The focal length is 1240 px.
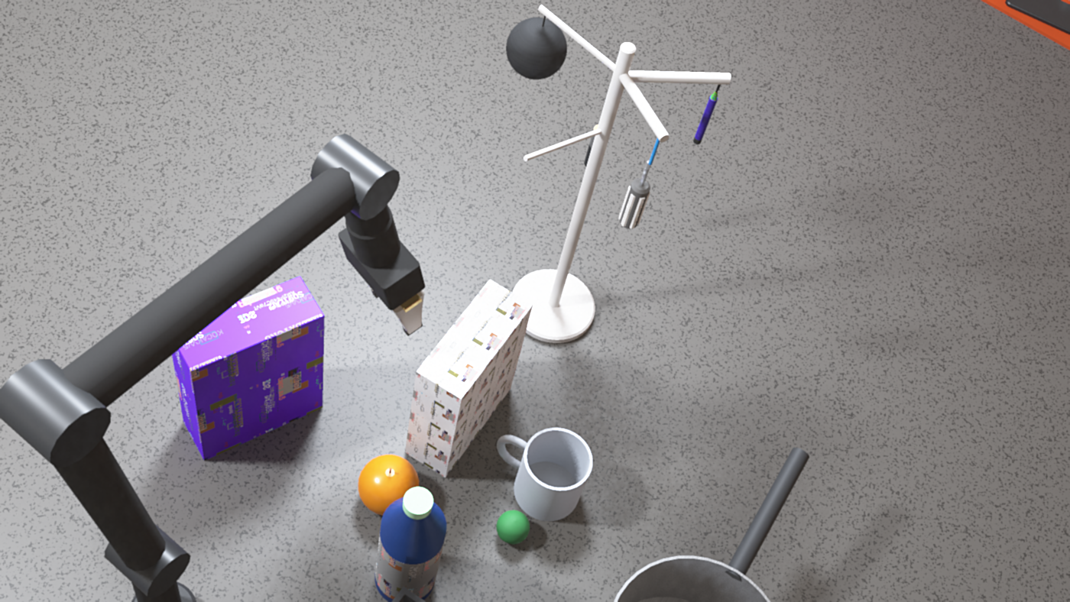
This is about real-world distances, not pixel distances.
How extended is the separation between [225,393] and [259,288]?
271 mm

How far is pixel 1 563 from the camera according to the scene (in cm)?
137.7

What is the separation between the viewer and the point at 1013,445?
5.478ft

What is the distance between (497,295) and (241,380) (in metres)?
0.304

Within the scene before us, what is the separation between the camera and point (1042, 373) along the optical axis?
1745 mm

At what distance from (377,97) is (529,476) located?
2.250 feet

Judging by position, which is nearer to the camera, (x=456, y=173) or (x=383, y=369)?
(x=383, y=369)

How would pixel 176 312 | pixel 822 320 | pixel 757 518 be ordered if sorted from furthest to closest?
pixel 822 320 → pixel 757 518 → pixel 176 312

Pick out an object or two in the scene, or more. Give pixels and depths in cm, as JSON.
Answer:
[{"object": "mug", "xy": [552, 467], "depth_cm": 154.1}]

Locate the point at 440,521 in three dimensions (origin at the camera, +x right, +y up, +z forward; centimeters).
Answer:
(-10.0, -23.3, 131.0)

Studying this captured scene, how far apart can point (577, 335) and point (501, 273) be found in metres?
0.141

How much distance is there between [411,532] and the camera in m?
1.283

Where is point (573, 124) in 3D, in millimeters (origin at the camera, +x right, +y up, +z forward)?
(58, 267, 1876)

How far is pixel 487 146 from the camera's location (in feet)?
5.988

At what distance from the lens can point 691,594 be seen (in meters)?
1.456

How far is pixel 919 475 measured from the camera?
1.621 metres

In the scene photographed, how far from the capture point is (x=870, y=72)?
6.694 feet

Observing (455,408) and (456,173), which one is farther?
(456,173)
